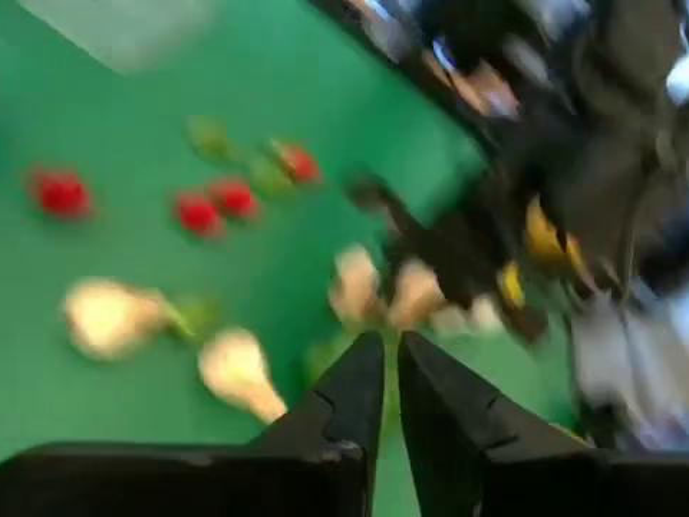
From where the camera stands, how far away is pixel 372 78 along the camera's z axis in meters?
0.65

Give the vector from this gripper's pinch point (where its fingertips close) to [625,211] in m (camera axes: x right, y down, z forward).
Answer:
(0.145, -0.046, 0.147)

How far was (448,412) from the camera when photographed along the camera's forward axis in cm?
6.9

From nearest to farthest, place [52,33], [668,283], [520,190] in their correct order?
[520,190], [52,33], [668,283]

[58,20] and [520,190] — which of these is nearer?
[520,190]

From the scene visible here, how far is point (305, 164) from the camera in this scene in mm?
475

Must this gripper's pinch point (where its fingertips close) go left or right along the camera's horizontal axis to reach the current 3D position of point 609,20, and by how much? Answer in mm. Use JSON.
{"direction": "right", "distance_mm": 145}

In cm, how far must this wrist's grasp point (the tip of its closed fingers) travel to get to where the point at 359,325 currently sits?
28.2

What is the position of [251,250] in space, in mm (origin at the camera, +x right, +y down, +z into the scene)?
(-77, -7, 389)

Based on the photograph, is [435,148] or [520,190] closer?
[520,190]

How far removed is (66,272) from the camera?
0.30 m

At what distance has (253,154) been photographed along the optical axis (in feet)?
1.46

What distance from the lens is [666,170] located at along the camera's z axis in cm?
24.7

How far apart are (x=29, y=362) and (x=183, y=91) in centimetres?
27.7

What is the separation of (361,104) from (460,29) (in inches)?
9.58

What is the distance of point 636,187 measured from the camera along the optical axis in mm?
250

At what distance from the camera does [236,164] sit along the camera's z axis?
0.43m

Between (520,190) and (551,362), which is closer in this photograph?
(520,190)

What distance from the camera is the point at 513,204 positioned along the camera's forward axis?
0.31 metres

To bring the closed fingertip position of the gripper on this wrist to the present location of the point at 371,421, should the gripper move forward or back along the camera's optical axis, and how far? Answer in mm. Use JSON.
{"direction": "back", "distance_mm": 47}

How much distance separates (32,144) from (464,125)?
0.60 m

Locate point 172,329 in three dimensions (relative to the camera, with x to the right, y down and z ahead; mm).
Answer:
(-118, 49, 317)

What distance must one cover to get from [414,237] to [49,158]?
0.27 m

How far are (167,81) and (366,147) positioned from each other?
0.762 feet

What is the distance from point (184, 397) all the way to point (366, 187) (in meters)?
0.19

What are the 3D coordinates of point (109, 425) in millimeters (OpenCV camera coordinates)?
(-137, 98, 269)

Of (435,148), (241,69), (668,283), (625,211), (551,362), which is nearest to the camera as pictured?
(625,211)
